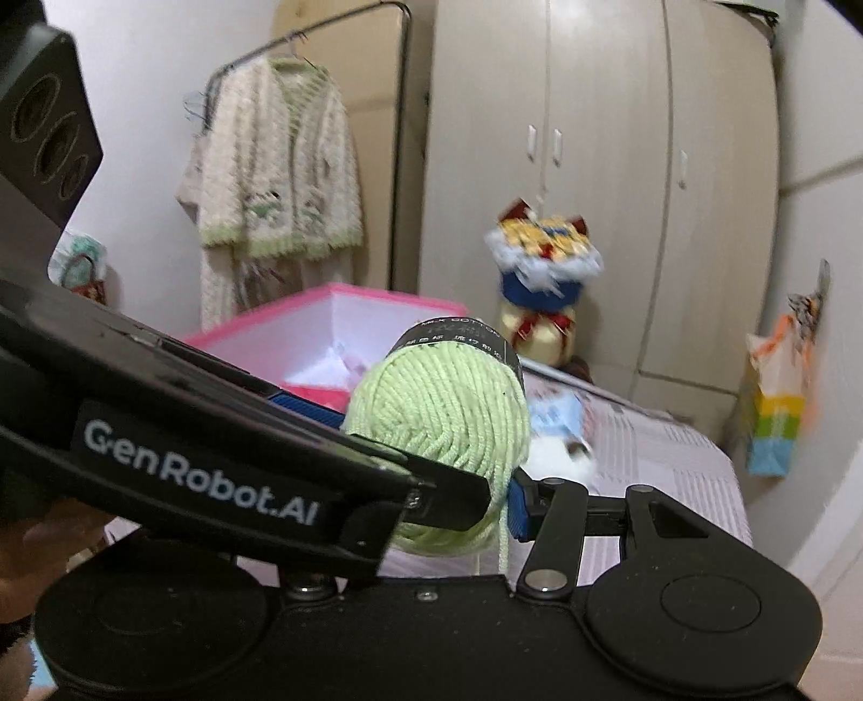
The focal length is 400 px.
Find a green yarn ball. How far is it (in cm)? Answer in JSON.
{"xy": [445, 403], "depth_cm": 12.0}
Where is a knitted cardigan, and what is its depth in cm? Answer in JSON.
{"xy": [280, 186], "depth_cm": 103.3}
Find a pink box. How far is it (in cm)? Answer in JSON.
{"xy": [313, 344], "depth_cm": 54.4}
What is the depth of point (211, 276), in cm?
103.1
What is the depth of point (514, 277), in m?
0.87
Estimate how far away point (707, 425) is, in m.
1.03
